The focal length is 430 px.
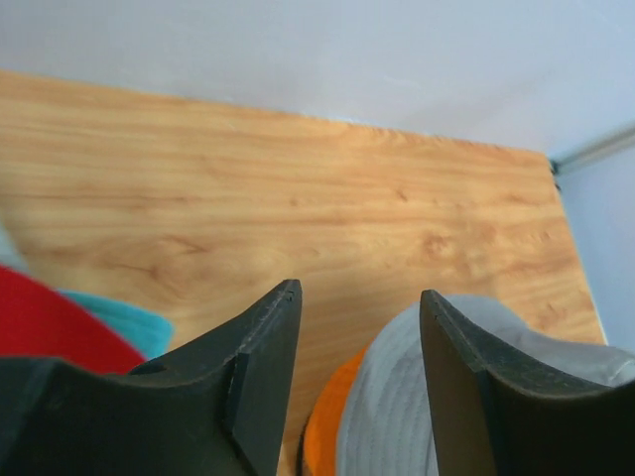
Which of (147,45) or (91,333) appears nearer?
(91,333)

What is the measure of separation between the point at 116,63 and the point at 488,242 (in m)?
0.469

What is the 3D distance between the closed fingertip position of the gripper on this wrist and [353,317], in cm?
27.3

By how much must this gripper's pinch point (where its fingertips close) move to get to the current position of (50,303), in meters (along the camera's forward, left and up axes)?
(0.048, 0.130, -0.009)

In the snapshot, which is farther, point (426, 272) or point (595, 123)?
point (595, 123)

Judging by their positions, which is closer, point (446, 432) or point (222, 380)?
point (222, 380)

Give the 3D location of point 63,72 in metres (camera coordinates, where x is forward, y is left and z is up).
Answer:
(0.333, 0.185, 0.121)

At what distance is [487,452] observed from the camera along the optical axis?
6.5 cm

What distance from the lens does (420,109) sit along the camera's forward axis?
0.492 m

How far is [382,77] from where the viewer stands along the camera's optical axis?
1.353ft

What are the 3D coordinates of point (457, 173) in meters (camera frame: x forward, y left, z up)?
(0.577, -0.195, 0.090)

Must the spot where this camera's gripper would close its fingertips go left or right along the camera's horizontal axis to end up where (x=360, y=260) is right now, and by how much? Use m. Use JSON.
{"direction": "right", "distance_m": 0.030}

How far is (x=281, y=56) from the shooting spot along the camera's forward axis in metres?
0.354

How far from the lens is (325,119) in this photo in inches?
18.57

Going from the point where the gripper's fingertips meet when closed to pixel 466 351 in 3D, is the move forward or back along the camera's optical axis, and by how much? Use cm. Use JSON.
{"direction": "back", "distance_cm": 6.2}

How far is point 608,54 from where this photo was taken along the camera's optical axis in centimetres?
43.8

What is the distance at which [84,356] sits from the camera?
0.188 m

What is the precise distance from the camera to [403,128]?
1.744ft

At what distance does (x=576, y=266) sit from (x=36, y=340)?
0.749 m

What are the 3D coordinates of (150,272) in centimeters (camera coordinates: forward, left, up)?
(33.1, 12.3, -2.5)

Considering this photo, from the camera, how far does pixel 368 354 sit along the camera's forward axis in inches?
9.90

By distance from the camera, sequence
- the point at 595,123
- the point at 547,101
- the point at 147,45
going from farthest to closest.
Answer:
the point at 595,123 → the point at 547,101 → the point at 147,45

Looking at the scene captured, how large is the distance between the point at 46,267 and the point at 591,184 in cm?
83.4

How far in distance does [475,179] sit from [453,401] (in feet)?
1.826

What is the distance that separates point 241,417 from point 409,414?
0.172m

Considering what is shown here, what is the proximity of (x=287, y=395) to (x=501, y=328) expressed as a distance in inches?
7.77

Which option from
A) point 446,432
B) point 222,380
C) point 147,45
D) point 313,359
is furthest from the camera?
point 313,359
